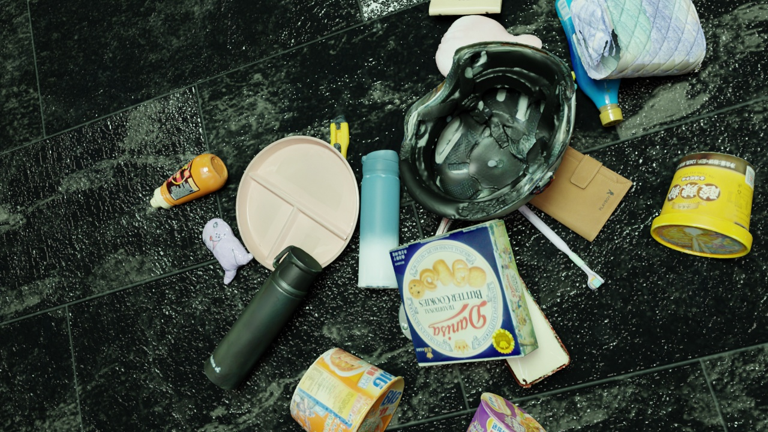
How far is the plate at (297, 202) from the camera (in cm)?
90.8
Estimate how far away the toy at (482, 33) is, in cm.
87.7
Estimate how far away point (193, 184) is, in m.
0.930
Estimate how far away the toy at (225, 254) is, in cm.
93.8
